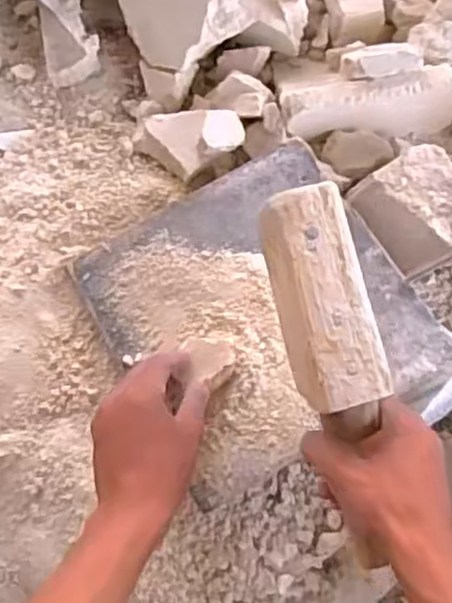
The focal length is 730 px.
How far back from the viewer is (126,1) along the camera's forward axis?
72.4cm

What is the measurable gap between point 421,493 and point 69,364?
12.15 inches

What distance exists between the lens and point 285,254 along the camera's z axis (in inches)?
18.20

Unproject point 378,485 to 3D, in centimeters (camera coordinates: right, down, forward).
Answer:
(9.6, 11.4, 47.2)

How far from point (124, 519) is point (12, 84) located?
49.7cm

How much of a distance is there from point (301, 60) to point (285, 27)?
6.5 centimetres

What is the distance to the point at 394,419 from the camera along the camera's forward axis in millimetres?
499

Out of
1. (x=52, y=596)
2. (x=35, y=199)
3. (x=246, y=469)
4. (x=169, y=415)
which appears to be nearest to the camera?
(x=52, y=596)

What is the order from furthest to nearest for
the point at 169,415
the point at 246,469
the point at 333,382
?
the point at 246,469 > the point at 169,415 > the point at 333,382

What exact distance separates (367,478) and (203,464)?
0.160 m

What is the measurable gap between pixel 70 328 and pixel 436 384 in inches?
12.82

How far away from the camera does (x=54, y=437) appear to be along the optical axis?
61.0cm

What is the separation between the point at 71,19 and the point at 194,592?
1.851 feet

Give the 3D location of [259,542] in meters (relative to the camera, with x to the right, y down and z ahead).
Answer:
(0.027, 0.195, 0.618)

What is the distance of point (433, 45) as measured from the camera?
674 millimetres

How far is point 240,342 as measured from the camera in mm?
614

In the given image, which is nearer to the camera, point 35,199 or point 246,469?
point 246,469

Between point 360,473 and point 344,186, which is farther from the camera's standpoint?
point 344,186

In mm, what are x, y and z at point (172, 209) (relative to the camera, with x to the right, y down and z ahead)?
(-48, -83, 651)

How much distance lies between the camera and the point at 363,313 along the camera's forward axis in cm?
46.3

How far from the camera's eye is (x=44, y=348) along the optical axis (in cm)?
62.3

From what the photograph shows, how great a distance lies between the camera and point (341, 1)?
716 millimetres

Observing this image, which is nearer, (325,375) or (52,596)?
(52,596)
